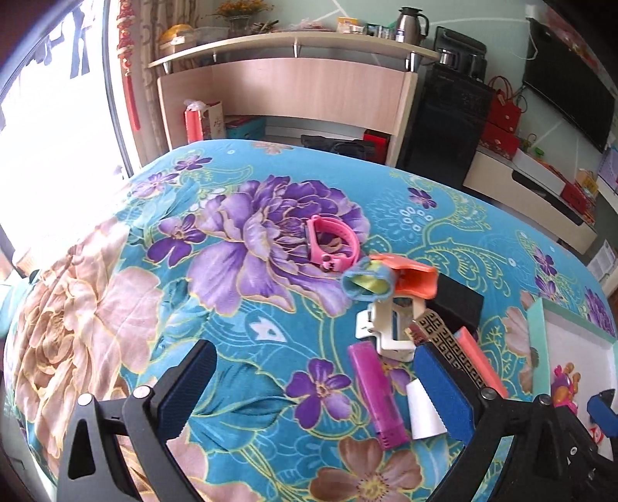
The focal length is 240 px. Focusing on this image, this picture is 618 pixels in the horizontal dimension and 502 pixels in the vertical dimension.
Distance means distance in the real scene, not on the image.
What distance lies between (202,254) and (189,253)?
1.4cm

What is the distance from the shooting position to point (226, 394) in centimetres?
13.5

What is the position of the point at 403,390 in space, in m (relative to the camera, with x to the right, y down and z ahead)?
(0.065, 0.085, 0.147)

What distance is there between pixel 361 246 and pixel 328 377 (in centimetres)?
13.3

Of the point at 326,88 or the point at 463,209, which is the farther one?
the point at 326,88

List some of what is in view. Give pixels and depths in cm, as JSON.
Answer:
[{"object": "purple lighter", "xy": [377, 390], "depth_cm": 13.9}, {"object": "white cap", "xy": [423, 411], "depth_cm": 12.0}, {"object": "patterned gold-black bar", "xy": [444, 340], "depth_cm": 13.0}, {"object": "wooden counter", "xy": [290, 89], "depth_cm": 106.8}, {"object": "salmon block", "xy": [481, 361], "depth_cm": 12.6}, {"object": "black adapter", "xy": [460, 299], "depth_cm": 17.1}]

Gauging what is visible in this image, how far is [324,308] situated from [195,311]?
0.105 metres

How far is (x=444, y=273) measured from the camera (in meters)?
0.220

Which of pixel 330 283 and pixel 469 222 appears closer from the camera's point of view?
pixel 330 283

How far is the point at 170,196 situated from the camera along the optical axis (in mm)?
267

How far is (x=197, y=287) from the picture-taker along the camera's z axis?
0.614ft

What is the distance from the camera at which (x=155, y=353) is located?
0.475 ft

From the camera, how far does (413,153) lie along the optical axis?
3.343ft

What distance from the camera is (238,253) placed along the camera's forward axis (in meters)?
0.214

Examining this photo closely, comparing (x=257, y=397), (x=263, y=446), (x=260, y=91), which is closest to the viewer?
(x=263, y=446)

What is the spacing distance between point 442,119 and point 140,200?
1202 millimetres

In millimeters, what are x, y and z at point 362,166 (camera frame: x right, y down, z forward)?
(77, -167, 341)

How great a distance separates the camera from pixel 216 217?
0.243 m
